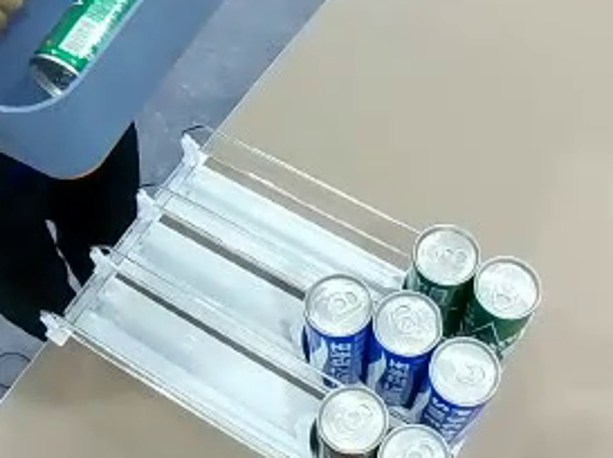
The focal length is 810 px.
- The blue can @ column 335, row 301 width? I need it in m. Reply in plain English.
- The real-world width of the blue can @ column 335, row 301 is close to 0.049 metres.
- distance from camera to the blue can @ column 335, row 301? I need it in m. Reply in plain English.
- The blue can @ column 335, row 301 lies at roughly 0.594 metres from the camera.
